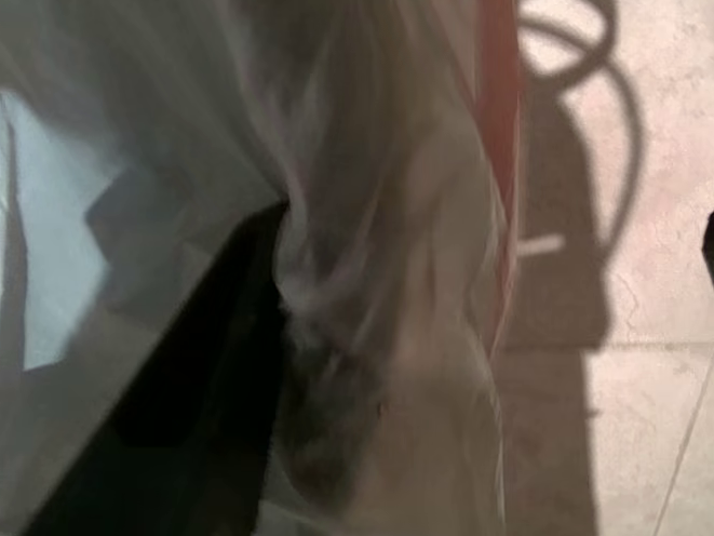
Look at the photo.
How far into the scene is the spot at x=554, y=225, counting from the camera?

~14.8 inches

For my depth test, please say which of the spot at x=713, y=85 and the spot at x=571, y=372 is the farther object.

the spot at x=571, y=372

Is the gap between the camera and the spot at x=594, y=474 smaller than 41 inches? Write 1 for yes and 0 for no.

1

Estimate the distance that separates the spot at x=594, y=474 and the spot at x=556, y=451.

~1.7 inches

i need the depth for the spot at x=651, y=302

~15.9 inches

